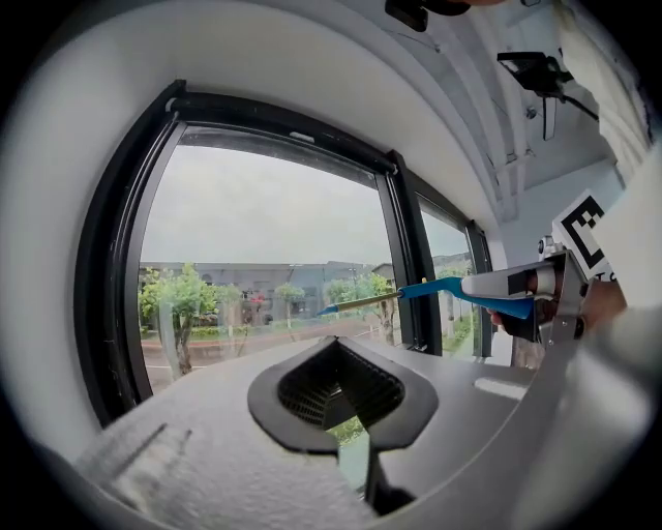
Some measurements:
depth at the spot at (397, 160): 24.3in.
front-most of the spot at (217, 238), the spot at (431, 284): The spot at (431, 284).
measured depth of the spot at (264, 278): 15.1in.
